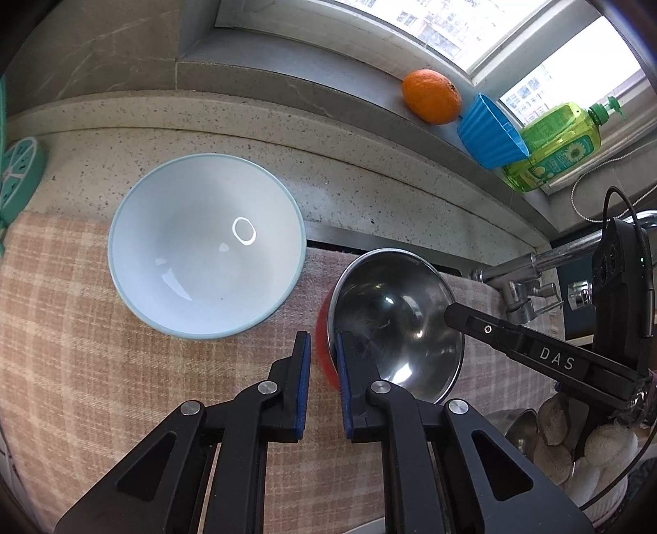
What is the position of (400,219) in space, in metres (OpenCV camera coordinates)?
(0.094, -0.066, 0.297)

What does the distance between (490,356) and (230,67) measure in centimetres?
42.9

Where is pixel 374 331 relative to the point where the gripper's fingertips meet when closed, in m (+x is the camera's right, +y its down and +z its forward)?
(0.036, 0.007, 0.043)

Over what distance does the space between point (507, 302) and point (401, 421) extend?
0.311m

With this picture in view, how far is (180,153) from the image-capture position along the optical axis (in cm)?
21.1

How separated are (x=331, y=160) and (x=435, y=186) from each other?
6.09 inches

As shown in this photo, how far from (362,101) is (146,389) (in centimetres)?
31.1

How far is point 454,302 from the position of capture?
16.3cm

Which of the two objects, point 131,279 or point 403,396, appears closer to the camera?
point 403,396

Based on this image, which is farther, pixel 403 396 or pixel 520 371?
pixel 520 371

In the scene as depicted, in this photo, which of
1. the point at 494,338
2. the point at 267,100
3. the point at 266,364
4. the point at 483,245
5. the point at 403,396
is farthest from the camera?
the point at 483,245

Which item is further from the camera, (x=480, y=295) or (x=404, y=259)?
(x=480, y=295)

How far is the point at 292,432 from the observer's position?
0.064 metres

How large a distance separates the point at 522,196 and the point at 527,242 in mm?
192

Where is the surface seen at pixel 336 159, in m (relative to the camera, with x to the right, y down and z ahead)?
(0.016, -0.136, 0.283)

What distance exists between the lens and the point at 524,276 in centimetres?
25.1

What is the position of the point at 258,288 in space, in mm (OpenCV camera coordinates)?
(-37, 9, 138)

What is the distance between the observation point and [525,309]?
0.253 m

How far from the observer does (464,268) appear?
32.0 cm

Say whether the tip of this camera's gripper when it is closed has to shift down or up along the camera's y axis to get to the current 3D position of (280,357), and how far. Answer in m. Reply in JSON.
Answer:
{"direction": "down", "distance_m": 0.024}

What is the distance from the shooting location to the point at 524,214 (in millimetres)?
376

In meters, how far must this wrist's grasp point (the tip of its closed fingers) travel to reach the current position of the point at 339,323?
0.034

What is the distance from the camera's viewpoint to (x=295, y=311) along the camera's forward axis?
0.182 meters

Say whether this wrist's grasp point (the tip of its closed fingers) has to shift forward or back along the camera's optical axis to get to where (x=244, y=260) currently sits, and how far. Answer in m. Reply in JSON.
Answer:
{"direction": "forward", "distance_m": 0.022}

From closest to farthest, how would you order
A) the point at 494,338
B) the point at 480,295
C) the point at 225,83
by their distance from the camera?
the point at 494,338 < the point at 225,83 < the point at 480,295

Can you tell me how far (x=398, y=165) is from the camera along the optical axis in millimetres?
288

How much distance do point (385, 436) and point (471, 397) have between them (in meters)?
0.240
